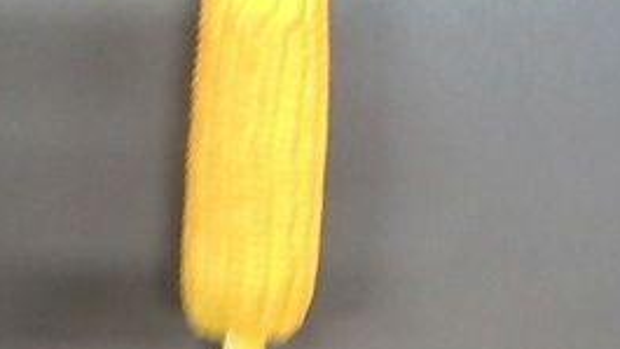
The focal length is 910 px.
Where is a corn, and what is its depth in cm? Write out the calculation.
Position in the image: (260, 97)
Opposite edges: (193, 101), (326, 110)
Apparent size = sqrt((326 - 193)**2 + (110 - 101)**2) = 133 px
Actual size ~ 4.5 cm
Depth = focal length * actual size / apparent size = 910 * 4.5 / 133 = 30.8 cm
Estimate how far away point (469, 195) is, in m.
0.348
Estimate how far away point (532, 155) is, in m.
0.343
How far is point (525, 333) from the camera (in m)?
0.365
